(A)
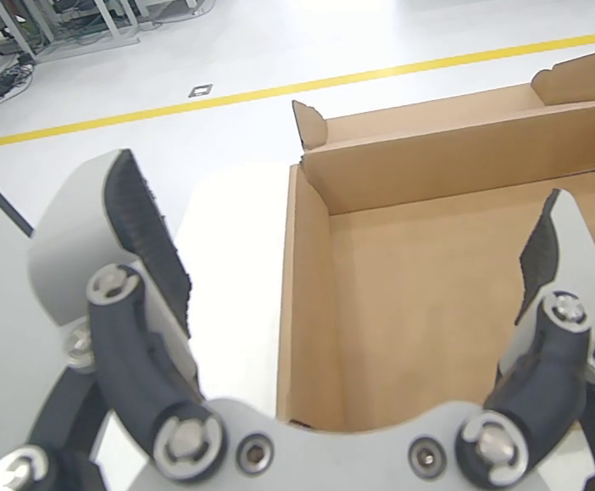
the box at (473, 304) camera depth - 0.3 meters
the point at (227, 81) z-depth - 2.3 meters
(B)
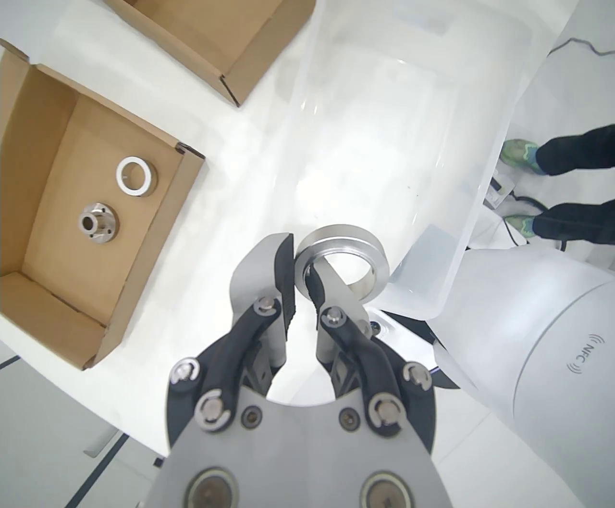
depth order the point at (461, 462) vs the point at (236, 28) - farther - the point at (461, 462)
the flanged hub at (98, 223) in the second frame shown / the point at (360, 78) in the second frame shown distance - 0.4 meters
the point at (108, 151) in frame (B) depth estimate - 0.3 meters
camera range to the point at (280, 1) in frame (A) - 2.9 meters
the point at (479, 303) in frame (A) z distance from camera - 0.3 meters
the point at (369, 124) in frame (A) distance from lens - 0.6 meters
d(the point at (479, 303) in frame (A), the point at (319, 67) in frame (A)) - 2.1 meters
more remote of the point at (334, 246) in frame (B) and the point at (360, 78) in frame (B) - the point at (360, 78) in frame (B)
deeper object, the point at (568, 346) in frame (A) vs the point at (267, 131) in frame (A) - the point at (267, 131) in frame (A)
